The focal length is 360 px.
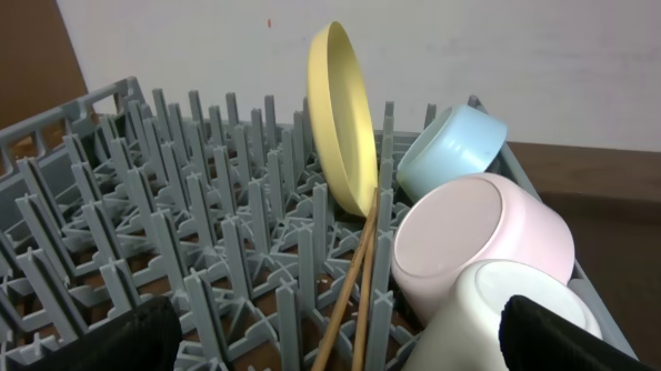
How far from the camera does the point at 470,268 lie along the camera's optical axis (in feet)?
0.537

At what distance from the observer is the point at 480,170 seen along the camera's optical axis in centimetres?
30.5

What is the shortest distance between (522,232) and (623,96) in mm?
497

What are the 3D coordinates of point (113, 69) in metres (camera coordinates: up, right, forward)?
(0.203, -0.379, 0.633)

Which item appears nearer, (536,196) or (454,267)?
(454,267)

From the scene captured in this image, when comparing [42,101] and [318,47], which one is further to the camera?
[42,101]

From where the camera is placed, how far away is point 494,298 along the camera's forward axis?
0.144m

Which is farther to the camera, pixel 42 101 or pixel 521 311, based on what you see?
pixel 42 101

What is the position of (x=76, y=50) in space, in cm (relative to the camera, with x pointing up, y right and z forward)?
(23.3, -43.9, 62.5)

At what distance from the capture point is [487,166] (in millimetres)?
304

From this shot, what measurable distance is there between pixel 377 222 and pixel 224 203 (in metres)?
0.163

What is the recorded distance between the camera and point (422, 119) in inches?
23.57

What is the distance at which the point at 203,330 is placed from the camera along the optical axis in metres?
0.225

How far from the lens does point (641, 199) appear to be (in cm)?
44.3

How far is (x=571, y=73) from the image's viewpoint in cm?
52.9

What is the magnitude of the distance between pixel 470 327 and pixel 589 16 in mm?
546

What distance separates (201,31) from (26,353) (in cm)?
49.1

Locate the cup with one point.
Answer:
(494, 321)
